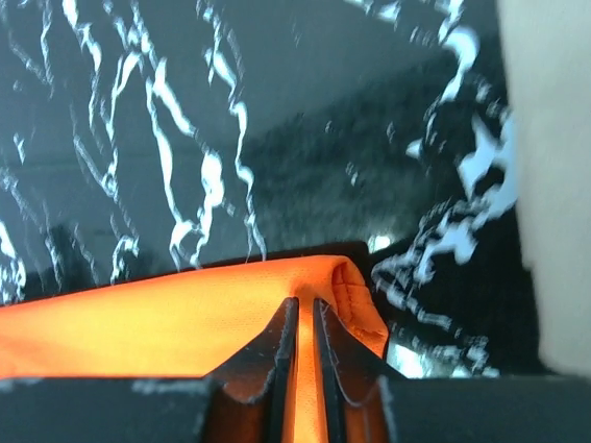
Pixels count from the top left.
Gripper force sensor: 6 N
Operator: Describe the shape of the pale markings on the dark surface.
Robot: Irregular, branching veins
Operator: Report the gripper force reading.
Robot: 6 N
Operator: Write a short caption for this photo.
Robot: Gripper over bright cloth on marbled surface
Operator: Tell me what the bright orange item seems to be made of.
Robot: It seems to be made of soft fabric.
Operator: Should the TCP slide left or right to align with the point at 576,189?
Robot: Right
